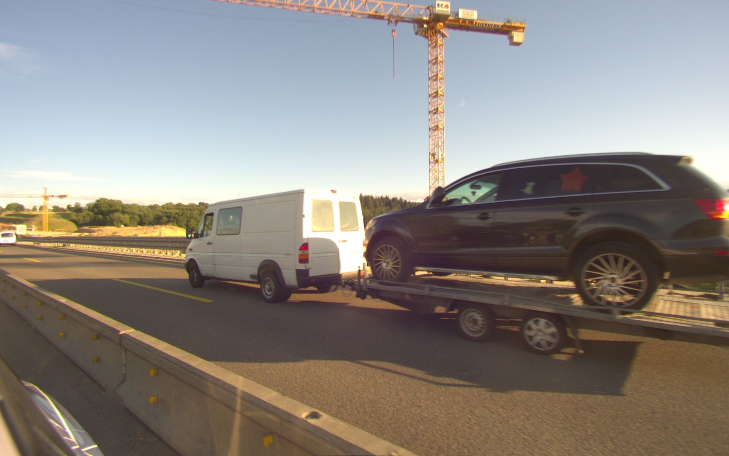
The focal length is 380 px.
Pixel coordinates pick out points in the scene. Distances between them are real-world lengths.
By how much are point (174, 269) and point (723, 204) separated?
16.4m

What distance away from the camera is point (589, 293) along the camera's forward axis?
4.90 metres

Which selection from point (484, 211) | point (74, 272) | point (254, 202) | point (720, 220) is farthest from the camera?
point (74, 272)

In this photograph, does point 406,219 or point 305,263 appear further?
point 406,219

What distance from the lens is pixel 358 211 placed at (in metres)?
6.42

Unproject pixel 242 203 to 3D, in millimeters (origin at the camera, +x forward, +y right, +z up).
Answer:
(8730, -2690, 509)

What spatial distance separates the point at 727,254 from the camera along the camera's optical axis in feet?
11.4

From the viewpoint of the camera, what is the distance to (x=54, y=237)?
48195 mm

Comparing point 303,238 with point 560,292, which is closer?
point 560,292

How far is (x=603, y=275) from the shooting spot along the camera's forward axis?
388 cm

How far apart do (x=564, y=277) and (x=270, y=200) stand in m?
5.68

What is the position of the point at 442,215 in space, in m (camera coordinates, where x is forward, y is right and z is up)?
(5.47, 1.21, 0.16)

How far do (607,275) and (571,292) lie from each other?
4.37 feet

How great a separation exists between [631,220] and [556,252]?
785 millimetres

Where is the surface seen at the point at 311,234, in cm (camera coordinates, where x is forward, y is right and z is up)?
(700, -87, -15)

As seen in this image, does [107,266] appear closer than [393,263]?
No

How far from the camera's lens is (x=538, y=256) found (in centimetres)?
447

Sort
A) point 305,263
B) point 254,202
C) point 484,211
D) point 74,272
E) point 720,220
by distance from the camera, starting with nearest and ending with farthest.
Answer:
point 720,220, point 484,211, point 305,263, point 254,202, point 74,272

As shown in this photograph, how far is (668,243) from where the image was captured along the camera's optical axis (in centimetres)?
363

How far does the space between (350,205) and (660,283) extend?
422 centimetres

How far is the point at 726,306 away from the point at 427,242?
11.1ft

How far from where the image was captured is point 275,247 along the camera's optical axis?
7.71 meters

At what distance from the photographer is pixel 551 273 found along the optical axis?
4.33 meters
